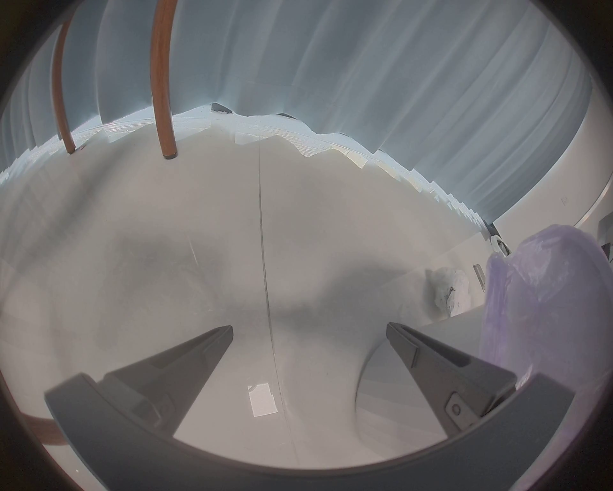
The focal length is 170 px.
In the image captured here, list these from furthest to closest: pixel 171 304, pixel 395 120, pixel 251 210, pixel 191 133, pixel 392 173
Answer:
1. pixel 392 173
2. pixel 395 120
3. pixel 191 133
4. pixel 251 210
5. pixel 171 304

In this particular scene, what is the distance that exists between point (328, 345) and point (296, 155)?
0.38m

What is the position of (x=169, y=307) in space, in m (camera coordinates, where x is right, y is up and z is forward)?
(-0.141, -0.062, 0.133)

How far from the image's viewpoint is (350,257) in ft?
0.84

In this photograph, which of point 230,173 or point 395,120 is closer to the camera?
point 230,173

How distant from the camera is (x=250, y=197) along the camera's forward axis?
245mm

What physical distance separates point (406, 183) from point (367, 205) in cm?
36.7

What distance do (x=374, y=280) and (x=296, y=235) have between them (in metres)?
0.14

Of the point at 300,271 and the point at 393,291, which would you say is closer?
the point at 300,271

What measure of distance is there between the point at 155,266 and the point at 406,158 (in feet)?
2.60

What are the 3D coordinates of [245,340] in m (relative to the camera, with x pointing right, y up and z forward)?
(-0.062, -0.096, 0.148)

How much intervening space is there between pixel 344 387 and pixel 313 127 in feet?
1.76

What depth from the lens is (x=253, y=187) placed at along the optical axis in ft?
0.85

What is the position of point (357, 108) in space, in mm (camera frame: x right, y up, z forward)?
(159, 431, 412)

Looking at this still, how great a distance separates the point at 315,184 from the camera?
1.072ft

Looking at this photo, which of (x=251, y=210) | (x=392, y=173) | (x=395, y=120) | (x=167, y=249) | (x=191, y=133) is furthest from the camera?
(x=392, y=173)

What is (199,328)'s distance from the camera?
136mm

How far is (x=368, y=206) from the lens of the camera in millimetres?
358

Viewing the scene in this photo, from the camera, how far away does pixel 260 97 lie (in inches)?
11.65

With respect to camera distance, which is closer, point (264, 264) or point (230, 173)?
point (264, 264)

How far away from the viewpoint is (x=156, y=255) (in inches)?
5.95

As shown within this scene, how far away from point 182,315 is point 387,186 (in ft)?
1.87

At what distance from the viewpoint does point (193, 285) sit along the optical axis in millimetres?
155
